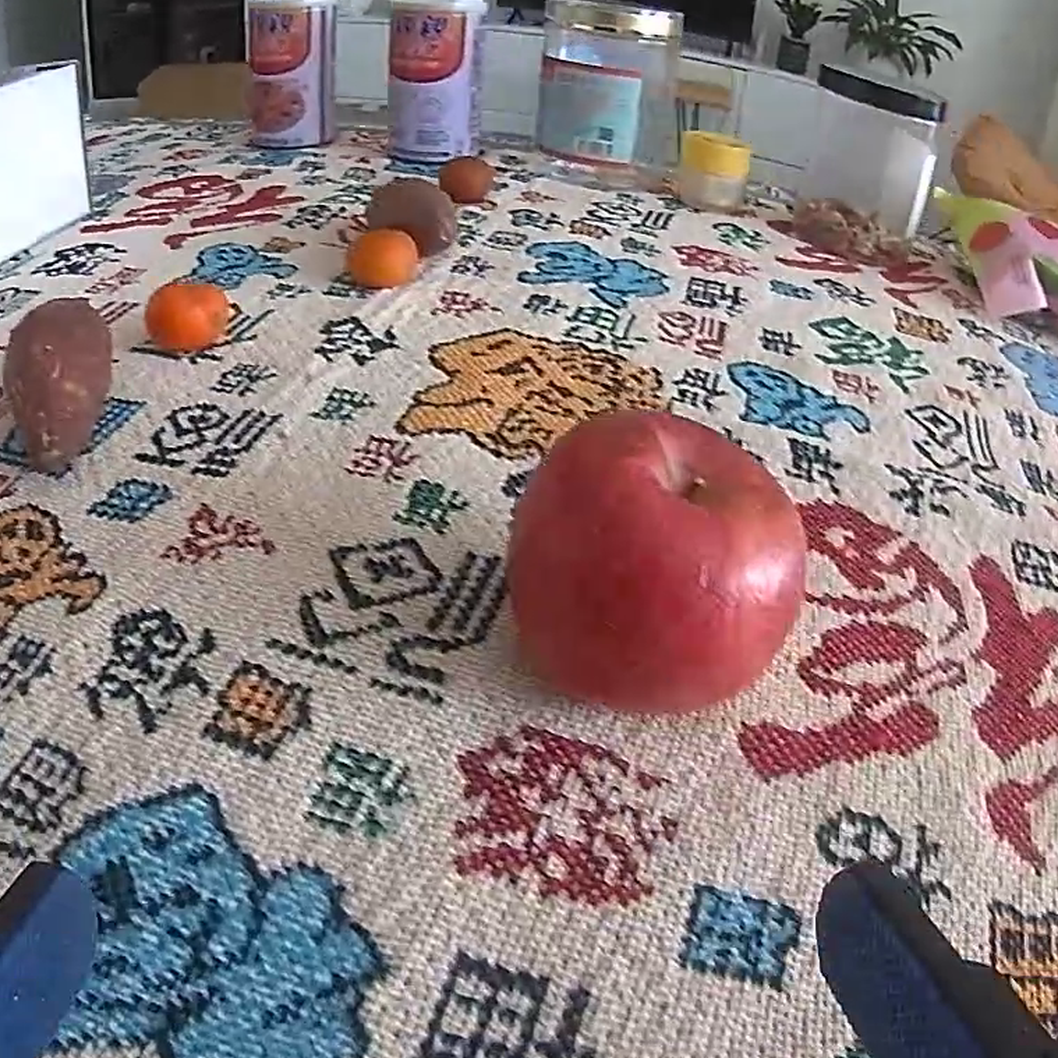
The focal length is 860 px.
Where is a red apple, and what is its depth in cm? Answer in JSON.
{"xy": [658, 572], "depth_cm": 15.8}
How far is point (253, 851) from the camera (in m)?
0.163
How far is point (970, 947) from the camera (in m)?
0.149
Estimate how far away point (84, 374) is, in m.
0.249
